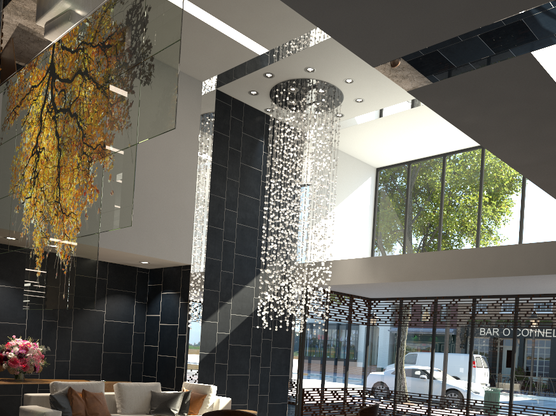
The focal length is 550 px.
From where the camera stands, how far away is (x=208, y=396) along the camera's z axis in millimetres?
7465

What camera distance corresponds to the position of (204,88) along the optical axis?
10.2m

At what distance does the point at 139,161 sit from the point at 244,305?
3.12 m

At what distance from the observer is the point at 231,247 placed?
10150 millimetres

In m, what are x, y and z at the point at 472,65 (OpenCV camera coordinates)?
(0.90, -0.63, 2.75)

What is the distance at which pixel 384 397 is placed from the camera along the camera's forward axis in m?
12.0

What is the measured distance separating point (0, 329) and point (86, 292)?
16.8ft

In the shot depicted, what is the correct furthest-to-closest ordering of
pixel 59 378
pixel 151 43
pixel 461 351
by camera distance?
pixel 461 351 → pixel 59 378 → pixel 151 43

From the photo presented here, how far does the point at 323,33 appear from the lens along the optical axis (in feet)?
28.2

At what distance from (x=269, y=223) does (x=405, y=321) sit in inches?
170

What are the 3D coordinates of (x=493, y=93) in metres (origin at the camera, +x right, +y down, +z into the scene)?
(1.09, -0.56, 3.00)

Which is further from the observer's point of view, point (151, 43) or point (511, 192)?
point (511, 192)

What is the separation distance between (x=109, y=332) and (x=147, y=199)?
2.50m

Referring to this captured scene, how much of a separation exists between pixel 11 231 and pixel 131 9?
8.01 feet

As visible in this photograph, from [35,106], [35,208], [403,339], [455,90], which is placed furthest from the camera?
[403,339]

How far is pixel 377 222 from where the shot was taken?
13394 mm

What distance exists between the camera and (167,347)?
9446 millimetres

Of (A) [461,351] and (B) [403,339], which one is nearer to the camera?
(A) [461,351]

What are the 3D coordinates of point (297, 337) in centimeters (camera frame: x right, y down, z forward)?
(41, 263, 1109)

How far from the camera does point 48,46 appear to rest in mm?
2865

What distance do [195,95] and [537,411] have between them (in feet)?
27.6

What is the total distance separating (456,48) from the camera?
8.63 ft
